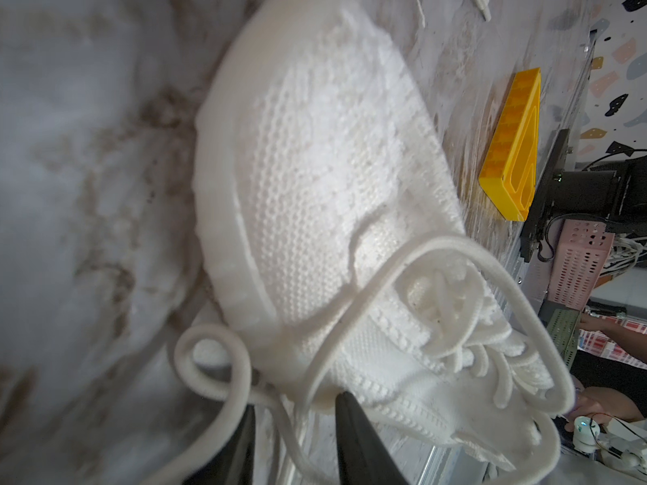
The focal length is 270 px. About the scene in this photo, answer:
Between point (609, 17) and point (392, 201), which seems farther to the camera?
point (609, 17)

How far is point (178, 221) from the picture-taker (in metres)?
0.06

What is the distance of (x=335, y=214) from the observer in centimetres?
6.7

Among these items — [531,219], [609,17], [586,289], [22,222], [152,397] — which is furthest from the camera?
[586,289]

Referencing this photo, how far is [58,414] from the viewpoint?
0.169ft

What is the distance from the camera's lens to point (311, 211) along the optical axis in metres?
0.06

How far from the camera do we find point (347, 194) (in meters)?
0.07

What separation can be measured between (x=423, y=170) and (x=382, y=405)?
2.91 inches

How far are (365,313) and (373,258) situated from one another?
0.01 m

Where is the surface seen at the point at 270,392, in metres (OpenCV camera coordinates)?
(-0.018, 0.047, 0.088)

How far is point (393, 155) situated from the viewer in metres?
0.08

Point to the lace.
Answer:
[206,361]

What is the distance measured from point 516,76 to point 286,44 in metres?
0.27

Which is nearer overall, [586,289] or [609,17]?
[609,17]

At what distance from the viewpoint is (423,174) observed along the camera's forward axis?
85 mm

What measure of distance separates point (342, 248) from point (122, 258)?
5.2 cm

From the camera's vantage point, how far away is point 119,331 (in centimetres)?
5.8

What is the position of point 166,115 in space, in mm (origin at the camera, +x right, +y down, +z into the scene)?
(-35, -27, 59)
